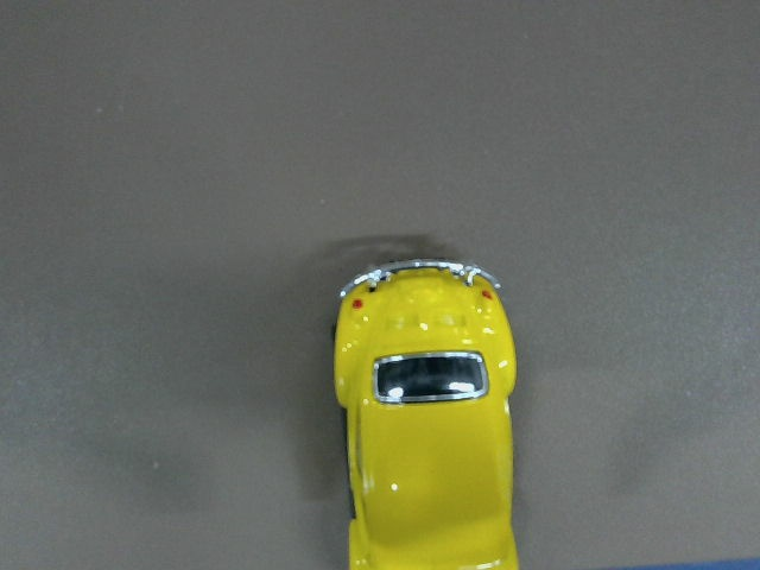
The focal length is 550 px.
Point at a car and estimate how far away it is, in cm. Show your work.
Pixel: (425, 365)
Opposite edges: (345, 415), (510, 414)
Span in the image = sqrt((510 - 345)^2 + (415 - 414)^2) = 165 px
Real span ≈ 4.0 cm
Depth = focal length * real span / span in the image = 550 * 4.0 / 165 = 13.3 cm
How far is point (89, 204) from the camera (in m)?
0.152
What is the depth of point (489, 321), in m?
0.134
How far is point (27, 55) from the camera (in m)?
0.144
